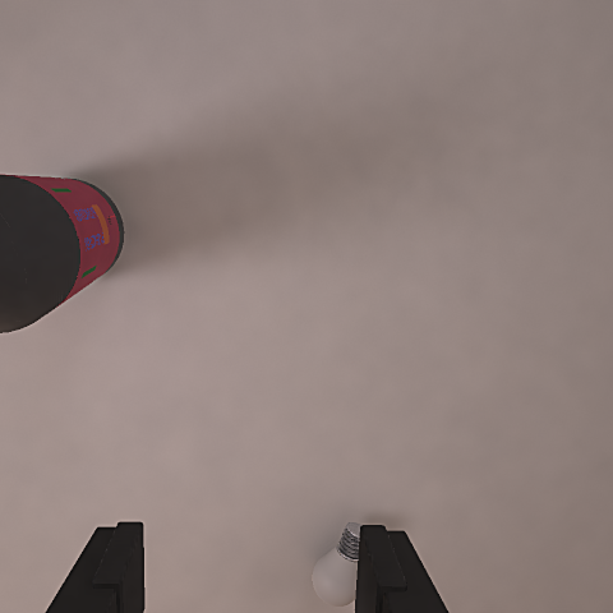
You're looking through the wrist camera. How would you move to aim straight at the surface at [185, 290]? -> 42mm left, 20mm up
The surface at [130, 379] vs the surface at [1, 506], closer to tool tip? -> The surface at [130, 379]
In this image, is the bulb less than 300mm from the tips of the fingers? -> Yes
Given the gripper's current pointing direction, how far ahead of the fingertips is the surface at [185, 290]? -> 221mm
